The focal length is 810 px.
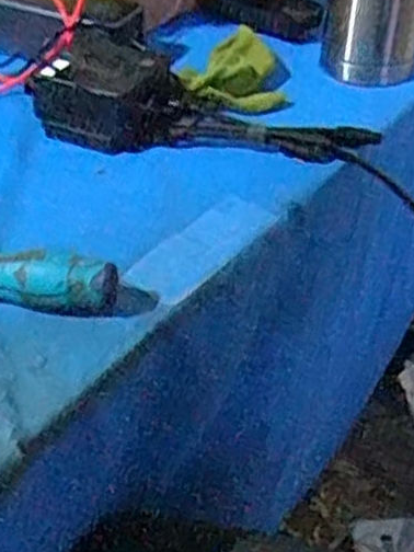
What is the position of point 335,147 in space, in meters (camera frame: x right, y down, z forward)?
(0.092, -0.091, 0.588)

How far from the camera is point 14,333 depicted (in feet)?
1.439

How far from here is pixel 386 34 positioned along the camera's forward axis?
2.193 ft

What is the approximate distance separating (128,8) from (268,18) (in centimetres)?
17.5

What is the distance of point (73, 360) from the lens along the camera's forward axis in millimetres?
426

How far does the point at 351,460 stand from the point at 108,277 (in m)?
0.735

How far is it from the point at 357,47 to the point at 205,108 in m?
0.148

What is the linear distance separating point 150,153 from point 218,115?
6.1 centimetres

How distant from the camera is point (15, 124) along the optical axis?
614 millimetres

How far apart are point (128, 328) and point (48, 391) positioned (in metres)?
0.061

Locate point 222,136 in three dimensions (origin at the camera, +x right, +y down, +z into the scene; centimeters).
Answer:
(1.1, -9.9, 58.8)

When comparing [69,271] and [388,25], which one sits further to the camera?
[388,25]

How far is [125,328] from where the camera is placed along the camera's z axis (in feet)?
1.461

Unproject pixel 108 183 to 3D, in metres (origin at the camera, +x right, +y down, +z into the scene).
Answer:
(-0.067, -0.063, 0.557)

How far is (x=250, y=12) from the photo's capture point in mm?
792

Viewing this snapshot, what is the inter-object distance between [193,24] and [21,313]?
38.6cm

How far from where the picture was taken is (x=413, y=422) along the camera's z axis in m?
1.073

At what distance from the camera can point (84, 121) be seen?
0.583 metres

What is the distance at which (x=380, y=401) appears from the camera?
3.556 ft
